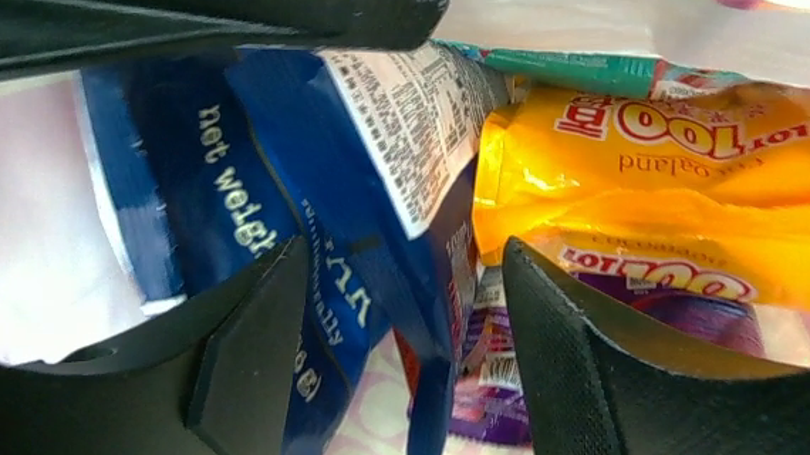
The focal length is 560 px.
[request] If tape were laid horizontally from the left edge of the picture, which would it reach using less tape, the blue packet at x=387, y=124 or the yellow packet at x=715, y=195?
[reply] the blue packet
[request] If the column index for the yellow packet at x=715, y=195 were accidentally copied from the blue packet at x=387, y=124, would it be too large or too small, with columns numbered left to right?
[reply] too small
